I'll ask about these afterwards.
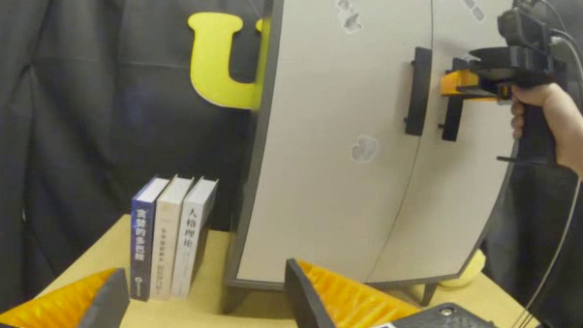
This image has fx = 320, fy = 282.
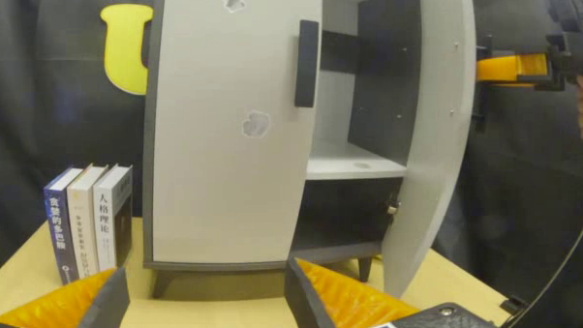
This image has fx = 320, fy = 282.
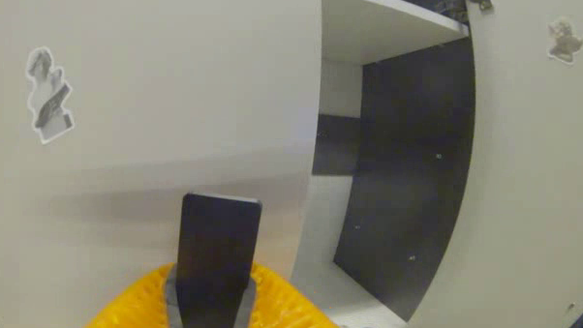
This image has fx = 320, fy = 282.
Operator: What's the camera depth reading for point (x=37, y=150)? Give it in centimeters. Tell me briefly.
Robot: 12.1 cm or so.
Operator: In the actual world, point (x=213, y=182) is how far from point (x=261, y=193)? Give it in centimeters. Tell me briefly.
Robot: It comes to 2.7 cm.
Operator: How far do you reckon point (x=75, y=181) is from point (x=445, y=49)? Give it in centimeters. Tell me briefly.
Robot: Looks like 39.4 cm.
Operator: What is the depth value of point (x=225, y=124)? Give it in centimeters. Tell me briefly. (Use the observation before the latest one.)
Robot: Estimated at 46.9 cm.
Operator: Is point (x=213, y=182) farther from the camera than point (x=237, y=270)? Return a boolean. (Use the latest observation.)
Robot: true
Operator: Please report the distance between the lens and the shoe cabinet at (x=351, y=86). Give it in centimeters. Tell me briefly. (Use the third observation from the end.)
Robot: Around 45.8 cm.
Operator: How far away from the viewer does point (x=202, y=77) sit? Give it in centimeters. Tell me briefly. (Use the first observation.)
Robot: Roughly 91.0 cm from the viewpoint.
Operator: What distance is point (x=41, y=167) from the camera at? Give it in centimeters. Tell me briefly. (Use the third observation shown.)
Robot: It's 12.3 cm away.
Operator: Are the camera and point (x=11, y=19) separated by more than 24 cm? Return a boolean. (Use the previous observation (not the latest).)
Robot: true
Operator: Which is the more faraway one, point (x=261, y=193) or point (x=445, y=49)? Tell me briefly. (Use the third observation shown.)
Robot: Point (x=445, y=49), it's more distant.
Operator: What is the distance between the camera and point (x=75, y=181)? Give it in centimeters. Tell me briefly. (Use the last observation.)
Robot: Maybe 13.2 cm.
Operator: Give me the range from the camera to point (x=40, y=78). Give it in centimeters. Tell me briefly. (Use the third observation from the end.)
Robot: I'd estimate 73.6 cm.
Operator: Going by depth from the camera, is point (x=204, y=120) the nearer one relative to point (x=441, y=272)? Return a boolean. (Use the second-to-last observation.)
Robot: true
